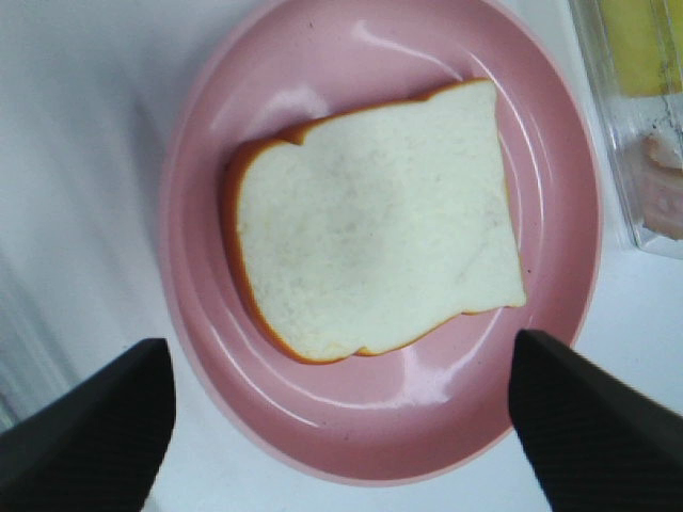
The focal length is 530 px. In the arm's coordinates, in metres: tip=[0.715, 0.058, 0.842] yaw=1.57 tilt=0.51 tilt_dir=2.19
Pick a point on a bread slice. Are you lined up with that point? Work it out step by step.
Bread slice: pixel (368, 234)
Spot straight below the gripper: (235, 296)
Error right in the image ≈ 0.049 m
Error up in the image ≈ 0.025 m
Image right, in the arm's axes = (cos(yaw), sin(yaw)) = (cos(1.57), sin(1.57)) = (0.001, 1.000)
Image up, in the arm's axes = (-sin(yaw), cos(yaw)) = (-1.000, 0.001)
Move = error right × image right + error up × image up = 0.049 × (0.001, 1.000) + 0.025 × (-1.000, 0.001) = (-0.025, 0.049) m
New position = tip + move = (0.715, 0.058) + (-0.025, 0.049) = (0.690, 0.107) m
Distance to move = √((-0.025)² + 0.049²) = 0.055 m
Lined up (within 0.02 m)? 0.055 ≥ 0.02, so no
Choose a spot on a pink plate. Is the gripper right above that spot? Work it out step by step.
Pink plate: pixel (399, 416)
Spot straight below the gripper: (235, 296)
Error right in the image ≈ 0.079 m
Error up in the image ≈ -0.064 m
Image right, in the arm's axes = (cos(yaw), sin(yaw)) = (cos(1.57), sin(1.57)) = (0.001, 1.000)
Image up, in the arm's axes = (-sin(yaw), cos(yaw)) = (-1.000, 0.001)
Move = error right × image right + error up × image up = 0.079 × (0.001, 1.000) + (-0.064) × (-1.000, 0.001) = (0.064, 0.079) m
New position = tip + move = (0.715, 0.058) + (0.064, 0.079) = (0.779, 0.137) m
Distance to move = √(0.064² + 0.079²) = 0.102 m
Lined up (within 0.02 m)? 0.102 ≥ 0.02, so no
